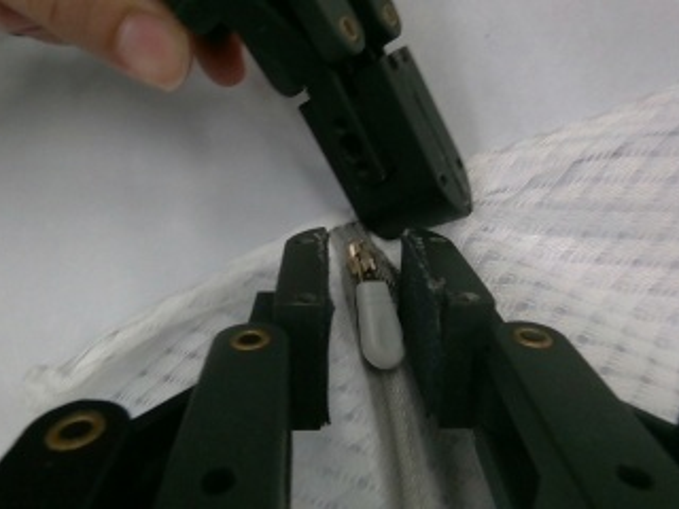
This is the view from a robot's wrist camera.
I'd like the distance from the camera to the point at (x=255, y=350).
6.3cm
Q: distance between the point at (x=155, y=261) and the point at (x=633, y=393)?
12.3cm
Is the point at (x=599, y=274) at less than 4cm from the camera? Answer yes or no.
no
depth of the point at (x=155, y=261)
13.5cm
